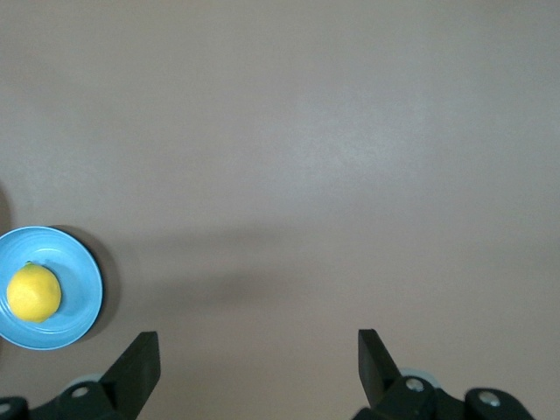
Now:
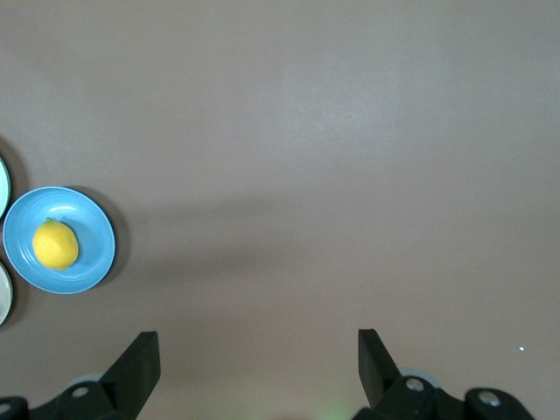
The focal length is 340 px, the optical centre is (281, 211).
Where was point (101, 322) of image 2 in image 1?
hidden
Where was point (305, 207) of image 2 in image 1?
[321, 253]
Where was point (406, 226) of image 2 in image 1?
[436, 275]
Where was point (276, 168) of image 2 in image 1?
[288, 208]
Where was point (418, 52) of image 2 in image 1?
[446, 82]
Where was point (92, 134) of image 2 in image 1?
[84, 168]
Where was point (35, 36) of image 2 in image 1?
[30, 64]
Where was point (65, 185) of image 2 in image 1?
[50, 225]
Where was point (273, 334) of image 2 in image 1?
[282, 401]
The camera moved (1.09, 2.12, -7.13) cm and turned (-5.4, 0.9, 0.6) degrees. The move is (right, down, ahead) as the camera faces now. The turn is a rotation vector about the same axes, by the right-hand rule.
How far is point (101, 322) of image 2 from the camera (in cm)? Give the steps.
Same point in image 1: hidden, so can't triangulate
Depth by eye: about 65.7 cm
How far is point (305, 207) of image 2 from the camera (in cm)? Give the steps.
Same point in image 1: (321, 253)
Lens distortion: small
With the camera's turn undone = (321, 253) rotated by (5.4, -0.9, -0.6) degrees = (316, 220)
Shift in y = 220 - 207 = 13 px
Pixels from centre = 220 - 211 = 9 px
Depth = (focal length * move down - pixels from centre * move ahead) / shift = (340 * 2.12 - 9 * (-7.13)) / 13 = (720.8 - (-64.17)) / 13 = 784.97 / 13 = 60.4 cm
